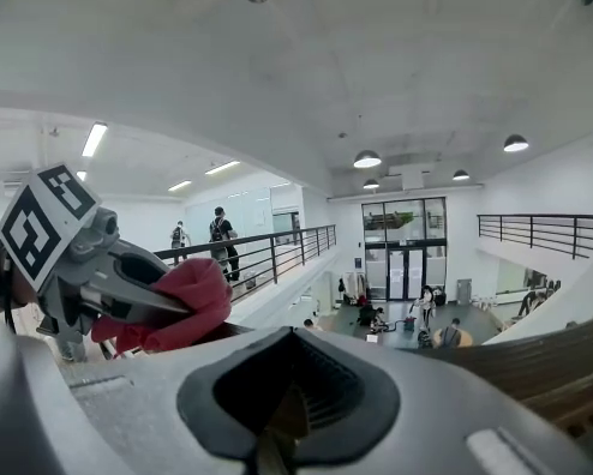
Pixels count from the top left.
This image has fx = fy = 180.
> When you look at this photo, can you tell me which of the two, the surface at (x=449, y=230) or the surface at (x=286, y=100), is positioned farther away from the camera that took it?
surface at (x=449, y=230)
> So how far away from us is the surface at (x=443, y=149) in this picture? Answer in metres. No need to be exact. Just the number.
4.5
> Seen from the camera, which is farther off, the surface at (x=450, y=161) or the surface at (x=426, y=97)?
surface at (x=450, y=161)
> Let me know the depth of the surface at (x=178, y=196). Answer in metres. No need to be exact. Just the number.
6.5
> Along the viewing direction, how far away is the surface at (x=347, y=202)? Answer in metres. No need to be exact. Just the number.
7.2
